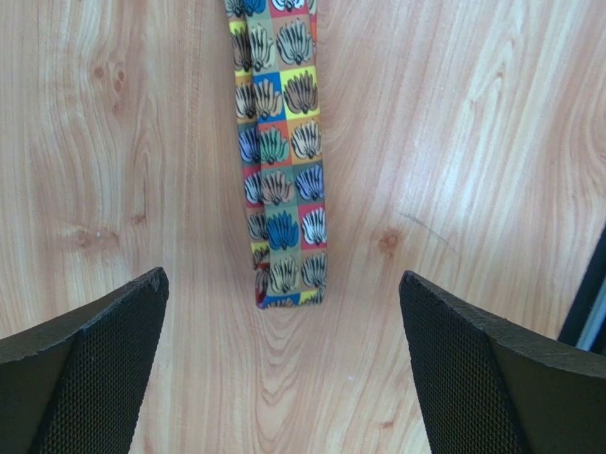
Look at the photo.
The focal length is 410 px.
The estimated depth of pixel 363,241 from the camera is 23.5 centimeters.
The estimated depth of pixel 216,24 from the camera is 19.8 centimeters.
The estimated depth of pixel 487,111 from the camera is 21.3 centimeters.
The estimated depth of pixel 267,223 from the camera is 21.7 centimeters.
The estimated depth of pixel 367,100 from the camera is 21.0 centimeters.
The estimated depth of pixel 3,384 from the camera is 6.0 centimeters.
